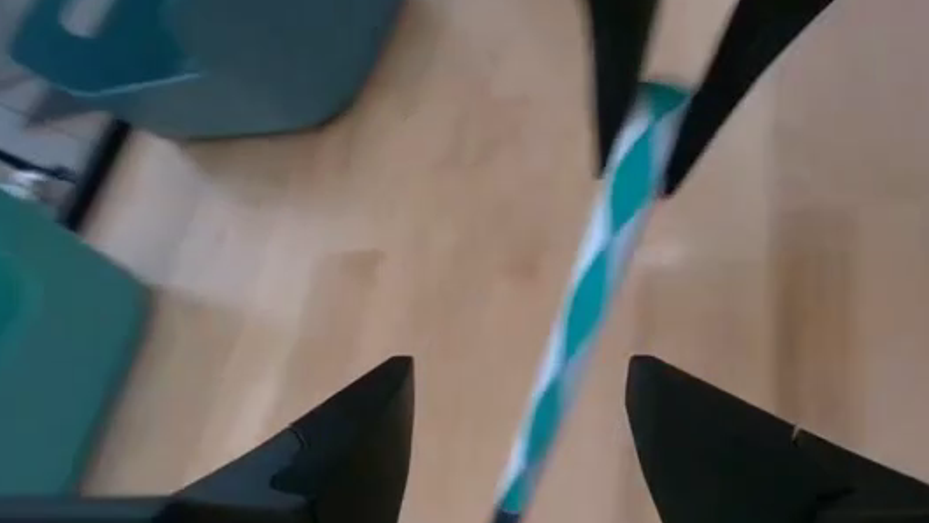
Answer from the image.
**To center the gripper's aim on the blue bin near (229, 51), which vertical direction in the camera picture?**
up

**what's the forward distance to the blue bin near (229, 51) from the fingertips along the tool axis
Use cm. Leave out the unit.**
24.4

**Align with the blue bin near (229, 51): left or right?**
left

